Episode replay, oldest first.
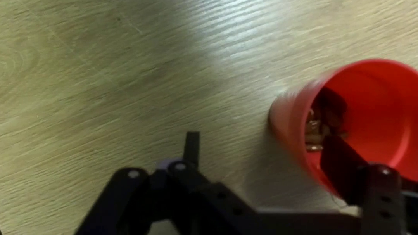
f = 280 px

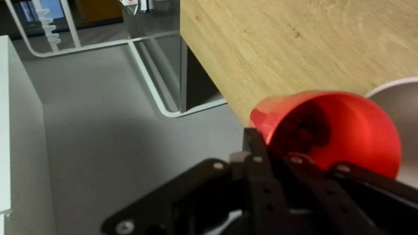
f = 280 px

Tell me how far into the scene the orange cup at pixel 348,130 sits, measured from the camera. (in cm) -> 18.1
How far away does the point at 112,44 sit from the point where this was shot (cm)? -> 174.7
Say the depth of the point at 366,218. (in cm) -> 8.4
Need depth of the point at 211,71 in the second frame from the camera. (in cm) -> 67.4
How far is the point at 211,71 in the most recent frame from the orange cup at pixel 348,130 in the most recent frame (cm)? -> 51.3
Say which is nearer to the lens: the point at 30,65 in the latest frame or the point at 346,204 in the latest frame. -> point at 346,204 in the latest frame
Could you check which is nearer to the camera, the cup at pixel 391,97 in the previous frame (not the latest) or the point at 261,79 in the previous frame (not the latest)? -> cup at pixel 391,97 in the previous frame (not the latest)
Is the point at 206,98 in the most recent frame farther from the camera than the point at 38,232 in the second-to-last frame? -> Yes.
